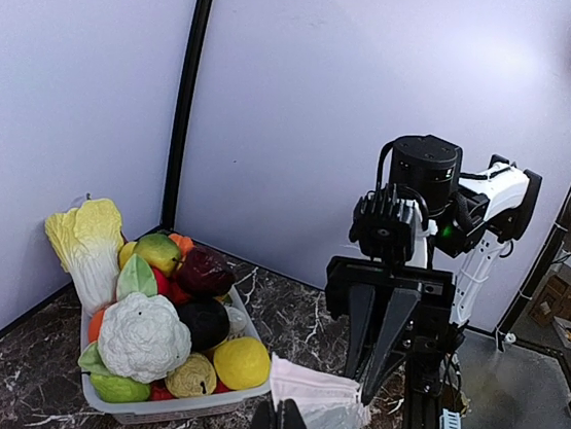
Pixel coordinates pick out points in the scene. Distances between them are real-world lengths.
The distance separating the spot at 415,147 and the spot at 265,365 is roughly 12.9 inches.
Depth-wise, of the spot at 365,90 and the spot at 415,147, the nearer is the spot at 415,147.
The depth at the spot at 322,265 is 36.9 inches.
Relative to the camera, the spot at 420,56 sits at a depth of 27.5 inches.
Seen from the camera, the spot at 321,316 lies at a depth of 30.5 inches.
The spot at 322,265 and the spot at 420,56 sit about 23.0 inches from each other.
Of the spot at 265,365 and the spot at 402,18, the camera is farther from the spot at 402,18.
